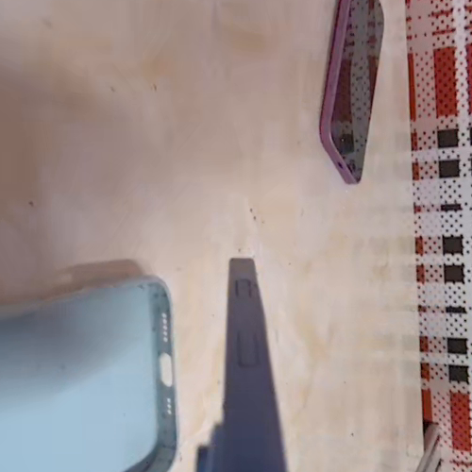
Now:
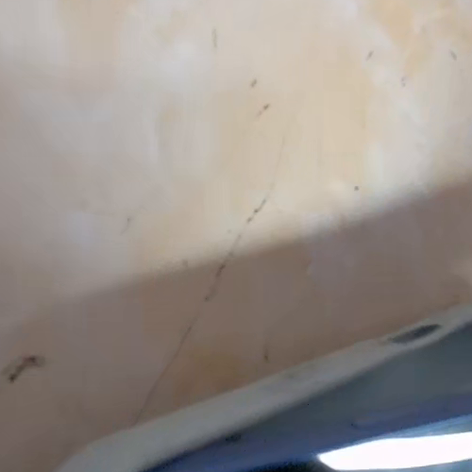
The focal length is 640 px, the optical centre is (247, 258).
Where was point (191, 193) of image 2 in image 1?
out of view
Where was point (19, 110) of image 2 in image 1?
out of view
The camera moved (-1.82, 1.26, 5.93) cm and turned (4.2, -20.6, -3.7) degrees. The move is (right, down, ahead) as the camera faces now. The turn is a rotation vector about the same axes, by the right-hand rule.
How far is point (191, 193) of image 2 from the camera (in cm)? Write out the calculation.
Same point in image 1: out of view, so can't triangulate
Depth by eye ≈ 11.8 cm
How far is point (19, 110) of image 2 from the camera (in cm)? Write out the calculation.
Same point in image 1: out of view, so can't triangulate
Depth by eye ≈ 9.7 cm
